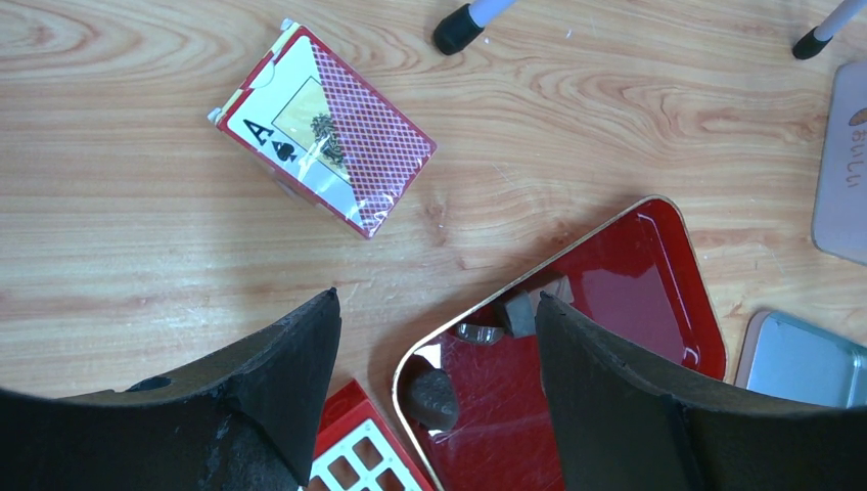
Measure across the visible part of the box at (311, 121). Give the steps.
Real span ≈ 9.1 cm
Opposite edges: (253, 70), (399, 197)
Span in pixels = sqrt((399 - 253)^2 + (197 - 70)^2) = 194 px
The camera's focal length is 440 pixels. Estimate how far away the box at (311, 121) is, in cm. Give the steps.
Depth = focal length * real span / span in pixels = 440 * 9.1 / 194 = 20.6 cm
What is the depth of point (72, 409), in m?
0.041
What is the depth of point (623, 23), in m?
0.315
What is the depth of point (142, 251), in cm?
20.8
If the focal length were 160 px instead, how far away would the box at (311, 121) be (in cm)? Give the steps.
Depth = focal length * real span / span in pixels = 160 * 9.1 / 194 = 7.5 cm
